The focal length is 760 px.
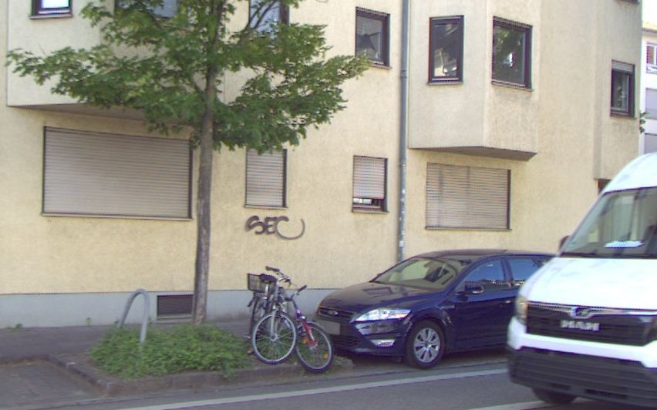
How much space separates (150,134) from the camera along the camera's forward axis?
12065 millimetres

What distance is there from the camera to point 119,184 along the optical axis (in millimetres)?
11734

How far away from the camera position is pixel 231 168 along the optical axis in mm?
13030

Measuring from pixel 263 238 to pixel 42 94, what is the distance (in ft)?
15.2

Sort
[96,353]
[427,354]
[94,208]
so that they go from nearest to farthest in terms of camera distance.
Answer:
[96,353]
[427,354]
[94,208]

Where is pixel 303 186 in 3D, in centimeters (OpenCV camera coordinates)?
(-50, -33, 1400)

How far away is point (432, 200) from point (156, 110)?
8716 mm

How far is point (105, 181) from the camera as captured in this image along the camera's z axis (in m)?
11.6

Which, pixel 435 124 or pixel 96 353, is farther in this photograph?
pixel 435 124

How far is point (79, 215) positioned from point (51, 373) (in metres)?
3.43

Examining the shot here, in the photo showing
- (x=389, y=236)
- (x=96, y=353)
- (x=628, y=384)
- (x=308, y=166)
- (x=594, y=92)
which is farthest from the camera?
(x=594, y=92)

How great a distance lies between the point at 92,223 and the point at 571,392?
23.4 ft

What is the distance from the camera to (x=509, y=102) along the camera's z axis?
16.0m

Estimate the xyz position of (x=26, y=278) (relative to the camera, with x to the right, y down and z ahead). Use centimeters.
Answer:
(-446, 104, 1072)

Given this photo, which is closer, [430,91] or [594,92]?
[430,91]

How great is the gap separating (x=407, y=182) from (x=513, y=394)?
26.1ft

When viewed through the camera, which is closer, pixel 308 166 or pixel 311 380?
pixel 311 380

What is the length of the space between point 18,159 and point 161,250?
2.70 metres

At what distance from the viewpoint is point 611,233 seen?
8225 mm

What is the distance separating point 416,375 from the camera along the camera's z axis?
9.23m

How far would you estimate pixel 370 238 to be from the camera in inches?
590

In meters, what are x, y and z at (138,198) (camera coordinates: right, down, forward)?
(-3.06, -0.11, 11.94)

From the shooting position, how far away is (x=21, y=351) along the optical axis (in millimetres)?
9017
